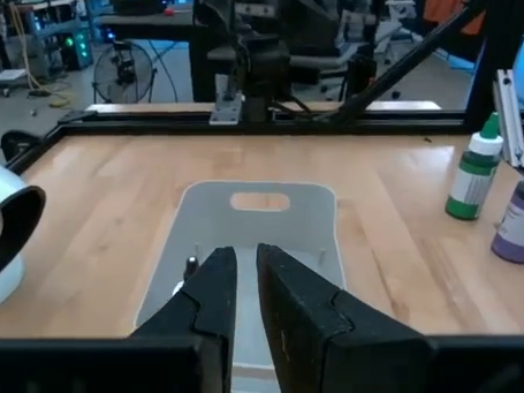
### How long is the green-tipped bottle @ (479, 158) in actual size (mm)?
119 mm.

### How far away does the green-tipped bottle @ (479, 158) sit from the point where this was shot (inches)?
15.2 in.

